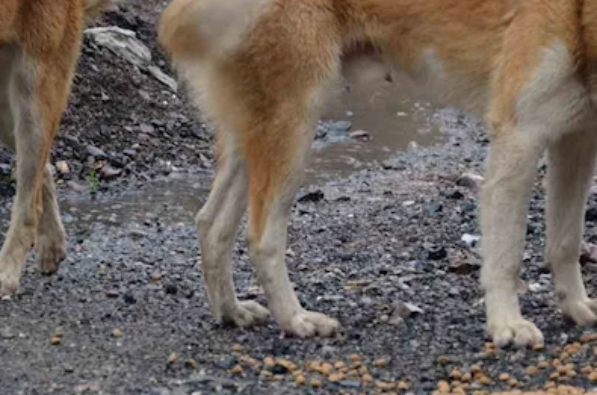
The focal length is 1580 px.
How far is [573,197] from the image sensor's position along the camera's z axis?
635 centimetres

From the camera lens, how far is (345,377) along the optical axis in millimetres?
5722

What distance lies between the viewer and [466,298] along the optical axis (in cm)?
665

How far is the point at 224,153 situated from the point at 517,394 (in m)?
1.61

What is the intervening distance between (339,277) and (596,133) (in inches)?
53.6

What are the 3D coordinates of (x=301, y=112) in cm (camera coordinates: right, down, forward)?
(1, -33, 607)

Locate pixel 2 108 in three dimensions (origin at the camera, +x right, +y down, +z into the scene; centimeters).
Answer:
(-134, -40, 714)

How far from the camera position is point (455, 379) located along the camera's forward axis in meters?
5.72

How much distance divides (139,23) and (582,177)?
496 cm

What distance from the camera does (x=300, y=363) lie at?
5.85m

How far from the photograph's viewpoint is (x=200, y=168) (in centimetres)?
905

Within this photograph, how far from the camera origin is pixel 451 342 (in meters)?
6.09

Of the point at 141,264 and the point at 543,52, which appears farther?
the point at 141,264

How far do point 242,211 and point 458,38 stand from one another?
110 cm

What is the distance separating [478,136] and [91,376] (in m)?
4.47

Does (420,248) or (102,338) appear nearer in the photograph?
(102,338)

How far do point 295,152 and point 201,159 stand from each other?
3.16 m

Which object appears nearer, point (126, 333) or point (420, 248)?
point (126, 333)

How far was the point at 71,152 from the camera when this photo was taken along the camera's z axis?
29.4 ft

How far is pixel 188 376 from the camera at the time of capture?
572cm

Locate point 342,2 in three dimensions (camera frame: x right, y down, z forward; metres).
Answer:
(0.17, -0.76, 6.18)
